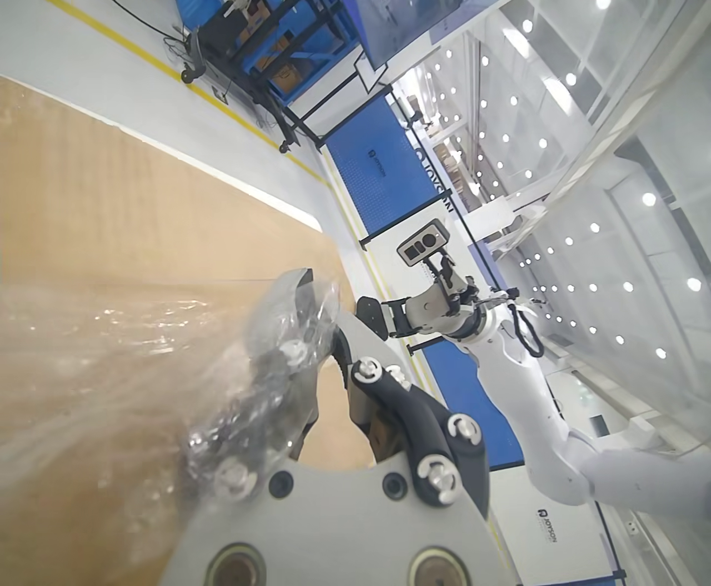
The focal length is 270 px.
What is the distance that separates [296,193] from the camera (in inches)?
91.78

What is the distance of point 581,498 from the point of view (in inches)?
15.32

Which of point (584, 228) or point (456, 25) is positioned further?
point (584, 228)

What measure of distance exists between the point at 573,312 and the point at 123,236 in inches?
295.82

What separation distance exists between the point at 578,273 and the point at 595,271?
1.430 ft

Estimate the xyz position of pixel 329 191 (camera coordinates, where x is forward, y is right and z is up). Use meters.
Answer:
(3.122, -0.125, 1.257)

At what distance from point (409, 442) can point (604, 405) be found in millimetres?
6862

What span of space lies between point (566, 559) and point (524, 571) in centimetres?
42.5

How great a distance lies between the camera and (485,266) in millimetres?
2719

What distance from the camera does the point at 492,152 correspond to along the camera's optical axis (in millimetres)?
5493

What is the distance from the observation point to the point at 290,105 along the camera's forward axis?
280.4 cm

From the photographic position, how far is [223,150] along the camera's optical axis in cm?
165.4

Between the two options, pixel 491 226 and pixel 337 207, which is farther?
pixel 491 226

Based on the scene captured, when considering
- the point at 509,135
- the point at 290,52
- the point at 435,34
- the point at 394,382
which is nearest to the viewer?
the point at 394,382

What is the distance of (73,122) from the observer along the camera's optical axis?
0.356 feet

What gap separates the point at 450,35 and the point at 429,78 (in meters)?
2.401

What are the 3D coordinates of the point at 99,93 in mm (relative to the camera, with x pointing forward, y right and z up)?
(1040, -1042, 886)

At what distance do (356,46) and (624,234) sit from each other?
4843mm

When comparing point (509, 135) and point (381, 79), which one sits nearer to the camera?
point (381, 79)

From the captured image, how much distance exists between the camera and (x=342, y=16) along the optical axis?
1.778 m

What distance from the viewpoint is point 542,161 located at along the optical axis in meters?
4.558

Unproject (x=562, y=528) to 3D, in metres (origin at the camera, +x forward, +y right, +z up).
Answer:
(2.210, 2.063, -2.132)

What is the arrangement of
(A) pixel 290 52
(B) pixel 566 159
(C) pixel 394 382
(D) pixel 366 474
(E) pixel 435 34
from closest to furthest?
(D) pixel 366 474
(C) pixel 394 382
(A) pixel 290 52
(E) pixel 435 34
(B) pixel 566 159
